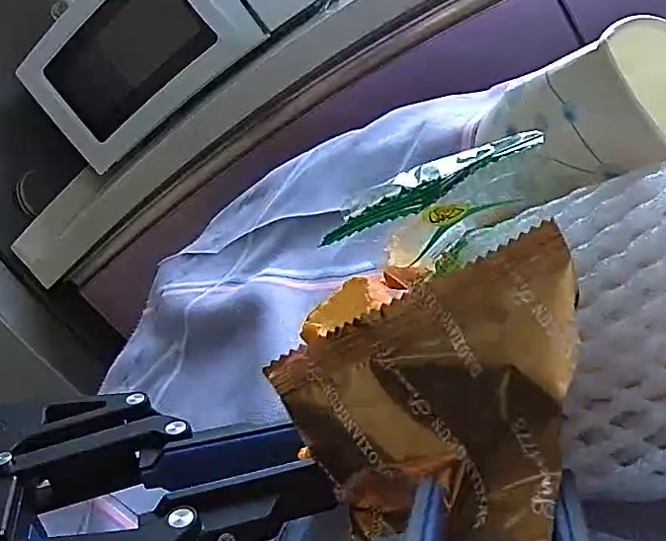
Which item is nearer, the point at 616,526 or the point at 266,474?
the point at 616,526

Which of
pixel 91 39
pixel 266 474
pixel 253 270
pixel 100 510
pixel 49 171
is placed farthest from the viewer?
pixel 49 171

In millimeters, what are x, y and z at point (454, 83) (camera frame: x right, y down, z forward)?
(120, -201, 617)

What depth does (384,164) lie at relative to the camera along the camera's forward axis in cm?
34.9

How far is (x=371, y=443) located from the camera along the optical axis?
12.2cm

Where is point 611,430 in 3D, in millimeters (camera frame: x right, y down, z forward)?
(57, 33, 112)

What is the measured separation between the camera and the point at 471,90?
61.8 cm

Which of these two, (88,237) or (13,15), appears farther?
(13,15)

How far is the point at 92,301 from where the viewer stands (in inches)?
32.81

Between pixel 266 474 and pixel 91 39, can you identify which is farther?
pixel 91 39

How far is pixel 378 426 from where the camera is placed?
121 millimetres

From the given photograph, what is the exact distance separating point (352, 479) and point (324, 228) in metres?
0.228

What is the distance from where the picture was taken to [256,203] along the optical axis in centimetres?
46.5

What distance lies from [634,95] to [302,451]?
0.430ft

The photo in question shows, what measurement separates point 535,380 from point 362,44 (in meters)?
0.571

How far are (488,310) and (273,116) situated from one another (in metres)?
0.592

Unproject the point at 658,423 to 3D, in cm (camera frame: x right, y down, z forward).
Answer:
(6.4, 3.0, 10.5)

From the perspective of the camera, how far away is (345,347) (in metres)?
0.122

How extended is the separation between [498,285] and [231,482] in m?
0.096

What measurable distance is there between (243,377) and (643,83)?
216 millimetres

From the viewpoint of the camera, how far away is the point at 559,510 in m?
0.092

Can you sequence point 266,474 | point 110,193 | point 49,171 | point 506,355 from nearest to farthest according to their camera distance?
point 506,355, point 266,474, point 110,193, point 49,171

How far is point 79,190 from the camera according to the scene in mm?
940
